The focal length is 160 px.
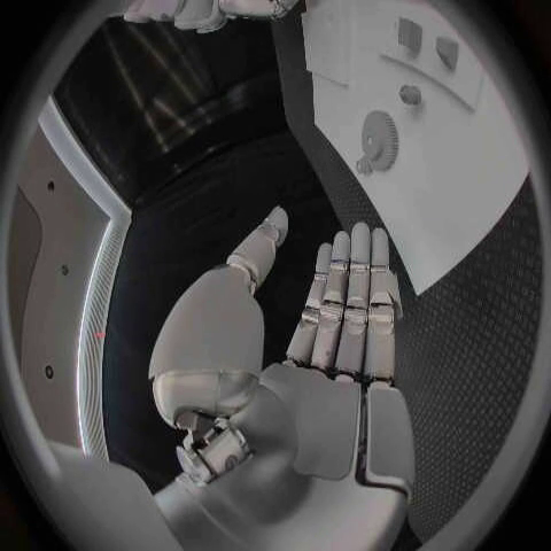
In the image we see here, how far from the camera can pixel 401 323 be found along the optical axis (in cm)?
18.8

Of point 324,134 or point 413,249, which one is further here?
point 324,134

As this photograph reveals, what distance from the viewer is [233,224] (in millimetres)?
901

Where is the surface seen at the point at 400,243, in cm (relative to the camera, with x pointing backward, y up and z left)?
(-16.2, 3.2, -16.1)

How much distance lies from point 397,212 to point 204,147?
5.353ft

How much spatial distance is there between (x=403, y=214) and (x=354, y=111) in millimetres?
140

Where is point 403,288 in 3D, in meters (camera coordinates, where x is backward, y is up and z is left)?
(-0.175, -0.016, -0.180)

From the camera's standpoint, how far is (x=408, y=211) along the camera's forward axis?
13.4 centimetres

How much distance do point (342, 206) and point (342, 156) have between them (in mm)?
92

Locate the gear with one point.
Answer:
(380, 141)

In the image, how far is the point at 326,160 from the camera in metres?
0.320

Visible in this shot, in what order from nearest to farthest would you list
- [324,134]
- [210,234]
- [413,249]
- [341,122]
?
1. [413,249]
2. [341,122]
3. [324,134]
4. [210,234]

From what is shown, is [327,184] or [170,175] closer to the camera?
[327,184]

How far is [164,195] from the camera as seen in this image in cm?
121.2

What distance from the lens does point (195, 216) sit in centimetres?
99.7

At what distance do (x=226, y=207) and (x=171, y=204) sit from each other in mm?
626

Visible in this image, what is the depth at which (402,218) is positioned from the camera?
0.147m

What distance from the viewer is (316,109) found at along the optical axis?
26.9 centimetres
